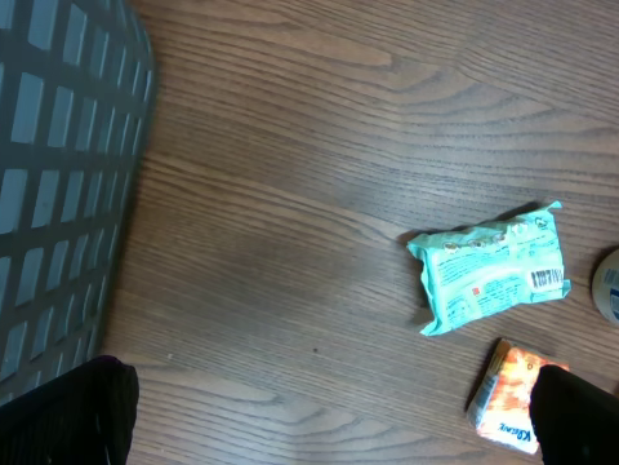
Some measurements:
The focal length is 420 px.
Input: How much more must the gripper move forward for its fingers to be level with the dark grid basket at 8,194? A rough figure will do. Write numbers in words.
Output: Eight centimetres
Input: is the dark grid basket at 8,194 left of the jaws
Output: Yes
